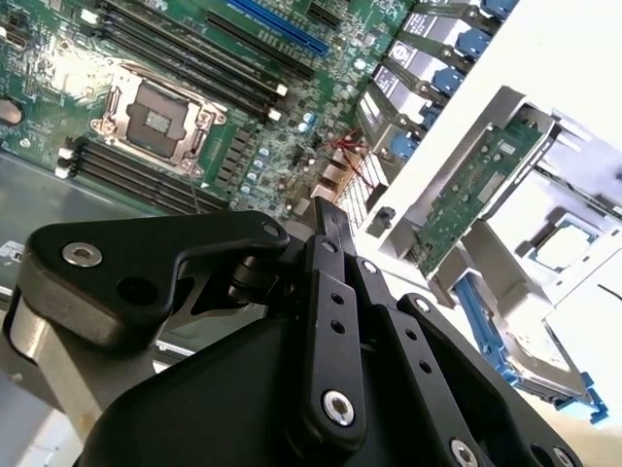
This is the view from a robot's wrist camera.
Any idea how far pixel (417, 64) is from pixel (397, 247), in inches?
Estimated: 6.7 in.

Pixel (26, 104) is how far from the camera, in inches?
Roughly 12.6 in.

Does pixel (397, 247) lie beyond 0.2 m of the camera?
Yes

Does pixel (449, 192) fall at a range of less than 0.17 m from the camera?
No

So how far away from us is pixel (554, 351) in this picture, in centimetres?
About 35.9 cm from the camera.

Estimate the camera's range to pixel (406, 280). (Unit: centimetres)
Approximately 45.0 cm.

